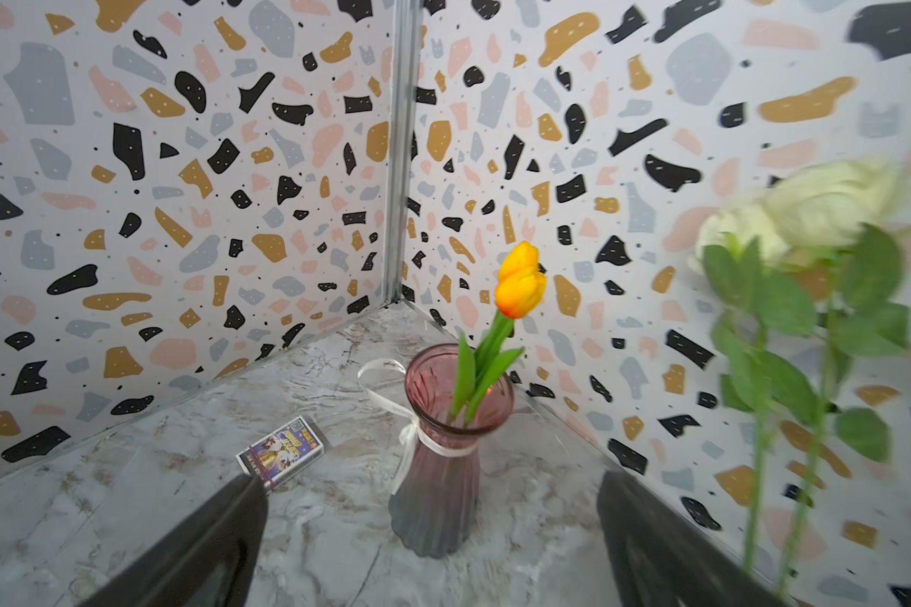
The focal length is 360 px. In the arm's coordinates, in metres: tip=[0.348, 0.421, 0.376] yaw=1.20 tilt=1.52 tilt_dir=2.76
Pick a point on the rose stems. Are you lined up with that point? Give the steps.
Rose stems: pixel (758, 467)
Going straight down, the gripper lands: below the image
Error right in the image ≈ 0.351 m
Error up in the image ≈ 0.173 m
Image right, in the arm's axes = (cos(yaw), sin(yaw)) = (cos(1.20), sin(1.20)) = (0.362, 0.932)
Image up, in the arm's axes = (-sin(yaw), cos(yaw)) = (-0.932, 0.362)
Move = error right × image right + error up × image up = 0.351 × (0.362, 0.932) + 0.173 × (-0.932, 0.362) = (-0.034, 0.390) m
Goal = tip + move = (0.348, 0.421) + (-0.034, 0.390) = (0.314, 0.811) m
Length of the move = √((-0.034)² + 0.390²) = 0.391 m
Lined up (within 0.02 m)? 0.391 ≥ 0.02, so no
